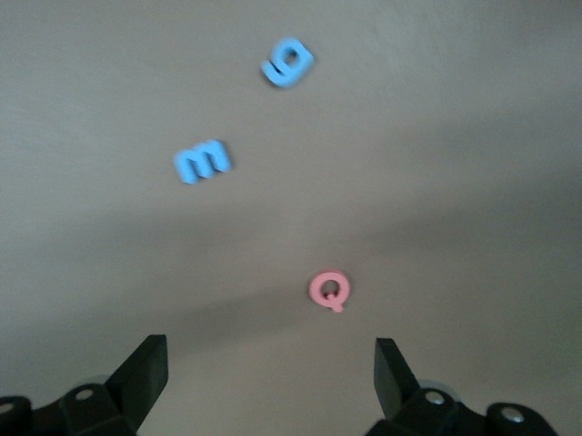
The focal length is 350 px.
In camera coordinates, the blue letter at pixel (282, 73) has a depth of 0.25 meters.
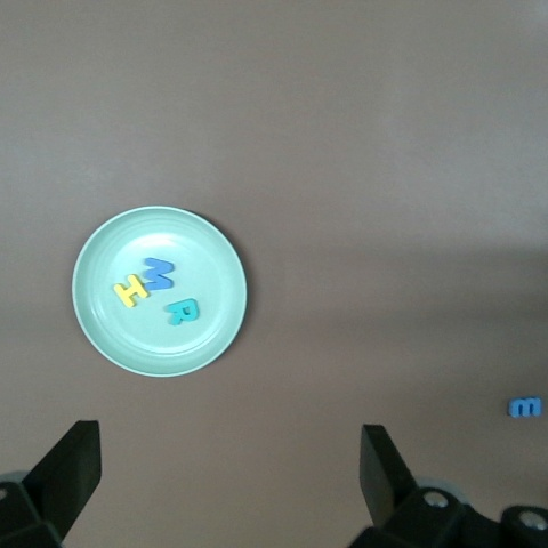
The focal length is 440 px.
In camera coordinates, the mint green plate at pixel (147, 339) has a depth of 0.53 meters.
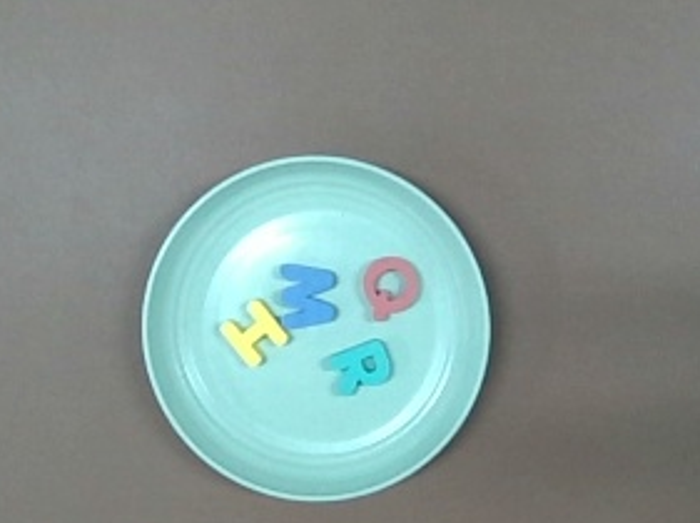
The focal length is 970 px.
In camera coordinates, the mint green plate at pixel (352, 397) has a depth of 0.58 meters.
